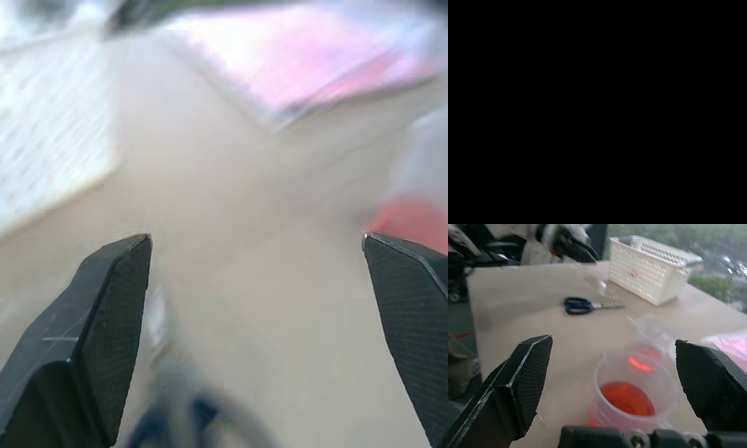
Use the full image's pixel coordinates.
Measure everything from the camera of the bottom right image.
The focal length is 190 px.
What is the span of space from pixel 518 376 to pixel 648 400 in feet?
0.706

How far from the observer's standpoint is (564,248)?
35.5cm

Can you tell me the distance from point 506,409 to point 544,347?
0.114 ft

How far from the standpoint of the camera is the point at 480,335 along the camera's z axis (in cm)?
36.0

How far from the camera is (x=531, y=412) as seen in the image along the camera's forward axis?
74mm

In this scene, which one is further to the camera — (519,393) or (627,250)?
(627,250)

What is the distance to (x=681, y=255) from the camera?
62.2 cm

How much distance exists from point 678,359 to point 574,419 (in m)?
0.198

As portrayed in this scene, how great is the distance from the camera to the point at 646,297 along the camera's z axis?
0.553 meters

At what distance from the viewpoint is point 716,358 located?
0.073 metres

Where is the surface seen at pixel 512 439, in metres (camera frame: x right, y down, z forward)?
(-0.031, 0.038, 0.066)

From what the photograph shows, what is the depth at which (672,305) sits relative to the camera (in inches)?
22.09

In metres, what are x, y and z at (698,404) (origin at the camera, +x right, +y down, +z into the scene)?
(0.044, 0.029, 0.078)

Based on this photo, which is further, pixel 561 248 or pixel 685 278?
pixel 685 278

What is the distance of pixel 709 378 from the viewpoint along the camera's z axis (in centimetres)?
7.3
